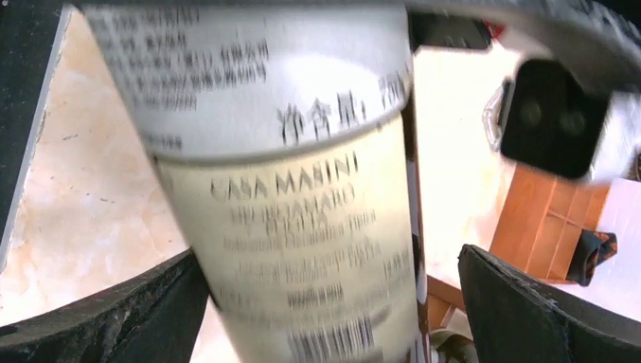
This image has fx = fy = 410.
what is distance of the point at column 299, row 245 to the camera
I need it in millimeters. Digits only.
94
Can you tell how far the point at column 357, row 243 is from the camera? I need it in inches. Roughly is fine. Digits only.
4
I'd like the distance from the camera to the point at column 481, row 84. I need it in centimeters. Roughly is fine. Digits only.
39
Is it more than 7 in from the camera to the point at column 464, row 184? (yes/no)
yes
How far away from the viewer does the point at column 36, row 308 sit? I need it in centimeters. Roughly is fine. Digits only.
19
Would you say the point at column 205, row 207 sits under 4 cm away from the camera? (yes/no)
no
